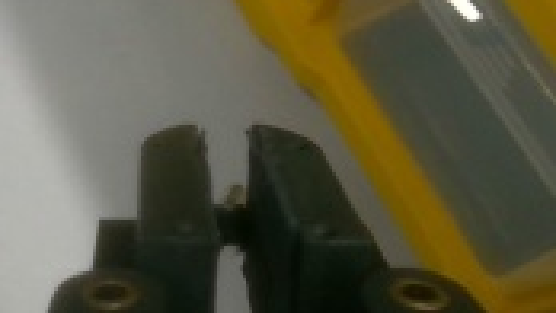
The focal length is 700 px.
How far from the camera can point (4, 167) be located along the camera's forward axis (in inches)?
9.34

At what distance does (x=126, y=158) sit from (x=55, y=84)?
40mm

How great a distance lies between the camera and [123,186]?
9.74 inches

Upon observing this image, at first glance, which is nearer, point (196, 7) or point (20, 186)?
point (20, 186)

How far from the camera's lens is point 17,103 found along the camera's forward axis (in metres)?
0.25

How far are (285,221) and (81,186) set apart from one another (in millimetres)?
176

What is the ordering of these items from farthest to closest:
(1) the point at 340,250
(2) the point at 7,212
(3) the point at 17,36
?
(3) the point at 17,36 > (2) the point at 7,212 > (1) the point at 340,250

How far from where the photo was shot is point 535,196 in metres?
0.22

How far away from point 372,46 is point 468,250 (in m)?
0.08

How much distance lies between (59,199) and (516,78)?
15.0 centimetres

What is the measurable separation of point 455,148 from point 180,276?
17.5 cm

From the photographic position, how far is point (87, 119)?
0.828 feet

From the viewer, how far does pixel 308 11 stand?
265mm

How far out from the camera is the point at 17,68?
252mm

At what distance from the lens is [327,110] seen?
0.27m

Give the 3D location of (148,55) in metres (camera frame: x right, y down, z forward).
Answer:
(-0.051, -0.040, 0.268)

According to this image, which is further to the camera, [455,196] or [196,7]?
[196,7]

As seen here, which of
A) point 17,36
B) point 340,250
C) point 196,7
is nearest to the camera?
point 340,250

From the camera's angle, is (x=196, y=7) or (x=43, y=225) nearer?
(x=43, y=225)

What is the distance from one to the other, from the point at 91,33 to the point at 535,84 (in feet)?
0.53

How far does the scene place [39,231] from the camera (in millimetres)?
233

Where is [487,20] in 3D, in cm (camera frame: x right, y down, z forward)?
(5.1, -3.4, 18.5)

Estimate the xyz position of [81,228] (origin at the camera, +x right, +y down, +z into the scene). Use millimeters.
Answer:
(-69, 25, 238)
